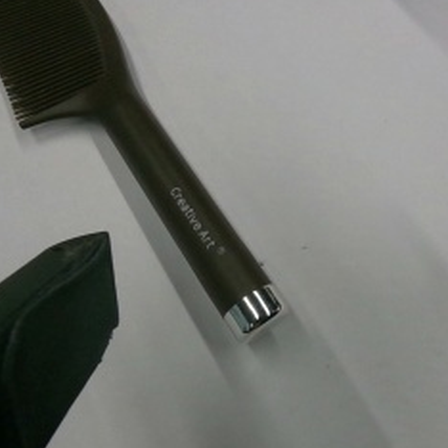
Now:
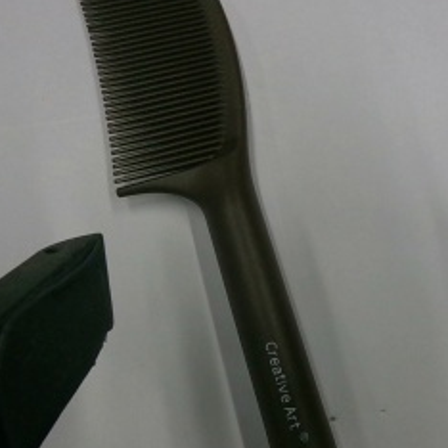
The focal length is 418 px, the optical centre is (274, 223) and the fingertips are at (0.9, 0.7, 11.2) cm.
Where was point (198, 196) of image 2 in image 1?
[92, 111]
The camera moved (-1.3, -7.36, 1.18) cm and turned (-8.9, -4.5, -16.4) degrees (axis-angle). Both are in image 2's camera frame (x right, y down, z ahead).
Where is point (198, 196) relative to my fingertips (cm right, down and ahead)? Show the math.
Same point in image 1: (92, 111)
Lens distortion: small
Corrected for the turn = (92, 111) rotated by (8.9, 4.5, 16.4) degrees = (168, -2)
Disparity in y = -2 - 196 = -198 px
Pixels from centre = -2 - 223 = -225 px
Depth = (focal length * move down - pixels from centre * move ahead) / disparity = (418 * (-7.36) - (-225) * 1.18) / (-198) = (-3076.48 - (-265.5)) / (-198) = -2810.98 / (-198) = 14.2 cm
Right of the camera = (x - centre x) * depth / focal length = (198 - 274) * 14.2 / 418 = -2.6 cm
Down from the camera = (y - centre y) * depth / focal length = (196 - 223) * 14.2 / 418 = -0.9 cm
From the fingertips = (right, down, depth) - fingertips = (-2.6, -0.9, 14.2) - (0.9, 0.7, 11.2) = (-3.5, -1.6, 3.0) cm
Between the fingers? no
